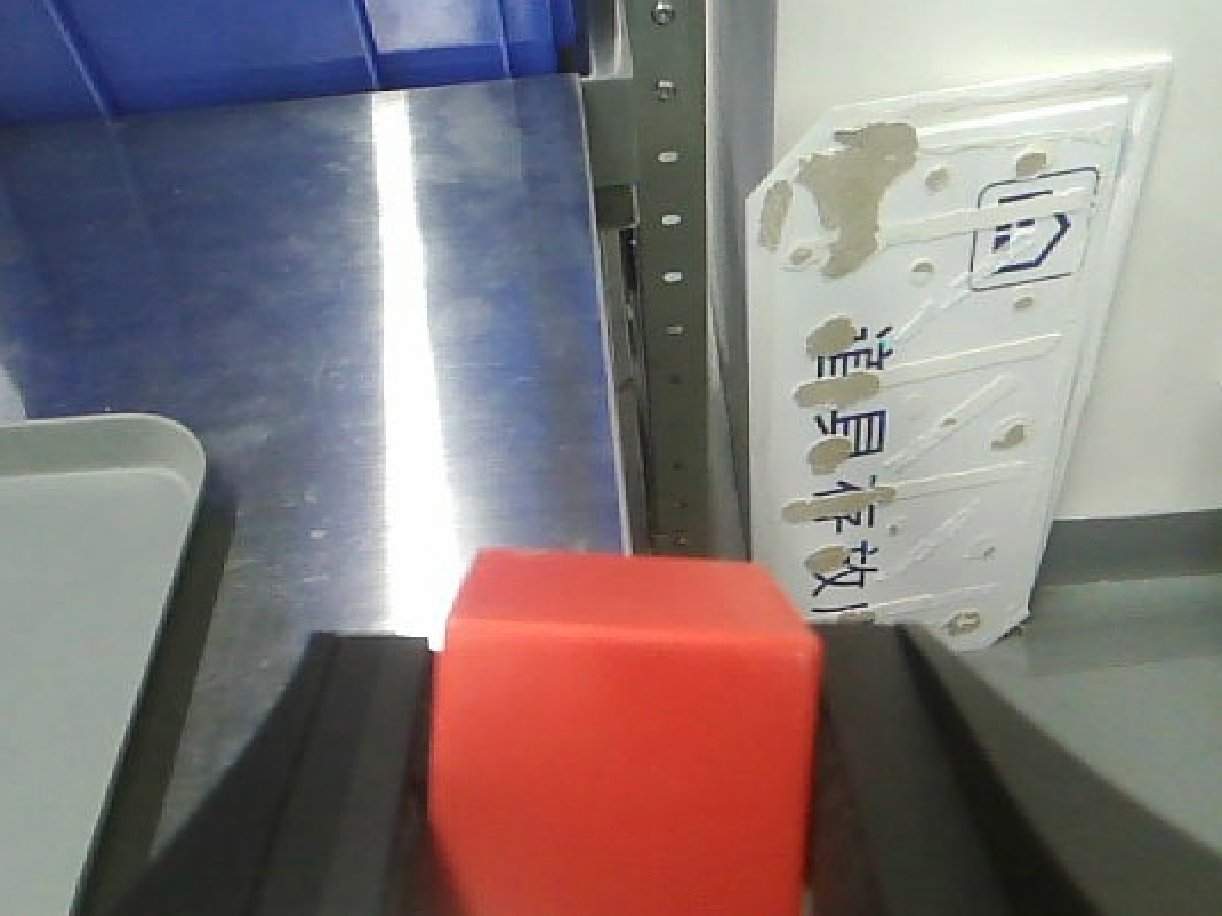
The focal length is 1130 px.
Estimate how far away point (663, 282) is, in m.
0.795
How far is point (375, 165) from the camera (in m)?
0.502
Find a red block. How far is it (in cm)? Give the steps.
Pixel: (626, 700)
Edge pixels: (433, 764), (807, 781)
Span in pixels = √((807 - 433)² + (781 - 764)²) = 374 px
Physical span ≈ 3.1 cm
Depth = focal length · physical span / span in pixels = 1130 · 3.1 / 374 = 9.4 cm
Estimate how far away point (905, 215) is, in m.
0.841
